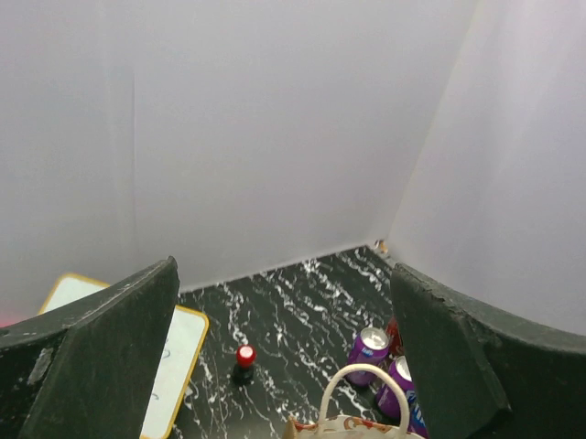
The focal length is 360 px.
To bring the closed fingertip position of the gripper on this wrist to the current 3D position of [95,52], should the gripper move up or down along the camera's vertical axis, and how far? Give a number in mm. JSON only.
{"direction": "up", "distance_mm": 287}

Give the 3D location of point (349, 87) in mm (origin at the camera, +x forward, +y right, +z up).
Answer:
(821, 145, 309)

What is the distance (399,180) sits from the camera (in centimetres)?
108.5

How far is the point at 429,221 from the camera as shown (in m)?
1.044

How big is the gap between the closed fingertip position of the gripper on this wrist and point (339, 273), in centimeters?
90.1

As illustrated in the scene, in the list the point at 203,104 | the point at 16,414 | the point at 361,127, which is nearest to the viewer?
the point at 16,414

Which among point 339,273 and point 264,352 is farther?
point 339,273

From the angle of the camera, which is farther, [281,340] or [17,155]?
[281,340]

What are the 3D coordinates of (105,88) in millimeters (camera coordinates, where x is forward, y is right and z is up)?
(593, -301, 223)

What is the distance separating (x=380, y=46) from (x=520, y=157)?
406 mm

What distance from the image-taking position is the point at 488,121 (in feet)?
2.830

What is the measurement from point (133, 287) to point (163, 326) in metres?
0.030

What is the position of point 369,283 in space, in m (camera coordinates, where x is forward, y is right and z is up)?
(1.004, 0.233, -0.173)

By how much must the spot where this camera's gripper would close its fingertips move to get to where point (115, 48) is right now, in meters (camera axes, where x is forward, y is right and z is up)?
(0.421, -0.272, 0.297)

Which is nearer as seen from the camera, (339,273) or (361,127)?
(361,127)

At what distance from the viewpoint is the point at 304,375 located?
28.52 inches

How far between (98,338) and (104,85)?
61.7 cm

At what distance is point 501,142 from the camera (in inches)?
33.09

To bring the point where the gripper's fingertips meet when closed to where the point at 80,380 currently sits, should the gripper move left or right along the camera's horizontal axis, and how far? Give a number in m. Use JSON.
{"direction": "left", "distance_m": 0.046}

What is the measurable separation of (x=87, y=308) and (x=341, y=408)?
691mm

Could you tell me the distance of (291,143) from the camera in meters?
0.830

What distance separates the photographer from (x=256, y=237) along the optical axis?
3.029 feet

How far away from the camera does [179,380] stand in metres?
0.590

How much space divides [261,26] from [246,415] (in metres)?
0.707

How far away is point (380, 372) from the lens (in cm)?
47.3

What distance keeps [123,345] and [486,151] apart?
96.5 cm

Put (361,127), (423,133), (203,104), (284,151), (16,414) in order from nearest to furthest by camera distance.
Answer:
(16,414), (203,104), (284,151), (361,127), (423,133)
